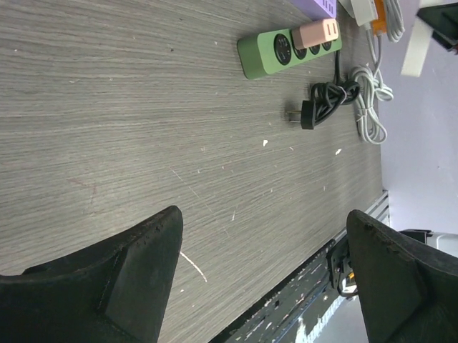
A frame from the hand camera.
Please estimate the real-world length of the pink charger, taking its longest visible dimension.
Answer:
6 cm
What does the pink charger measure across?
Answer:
3 cm
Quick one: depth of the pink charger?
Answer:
36 cm
